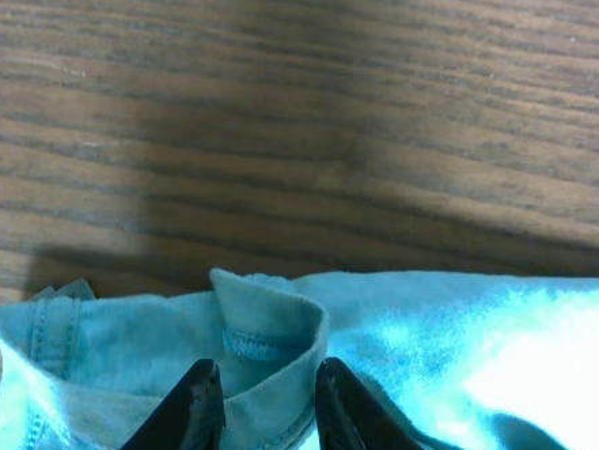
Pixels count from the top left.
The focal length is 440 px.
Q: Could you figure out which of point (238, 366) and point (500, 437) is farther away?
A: point (500, 437)
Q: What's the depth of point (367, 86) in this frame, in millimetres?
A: 144 millimetres
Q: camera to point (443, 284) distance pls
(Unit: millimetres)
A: 141 millimetres
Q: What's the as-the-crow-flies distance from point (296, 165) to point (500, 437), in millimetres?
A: 111 millimetres
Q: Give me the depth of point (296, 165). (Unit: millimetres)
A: 142 millimetres
